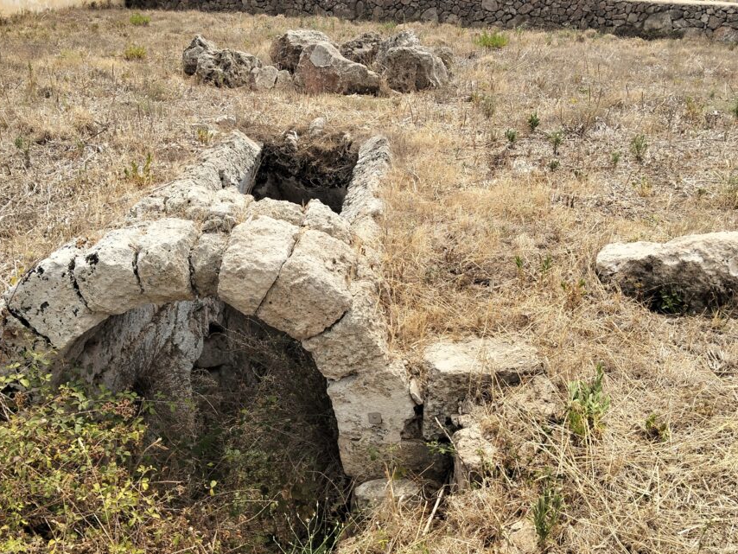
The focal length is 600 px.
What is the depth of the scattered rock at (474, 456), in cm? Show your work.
Edge pixels: (467, 426), (467, 488)
True span ≈ 37.1 cm
Span in the image = 488 - 426 = 62 px
Depth = focal length × true span / span in the image = 600 × 37.1 / 62 = 359.0 cm
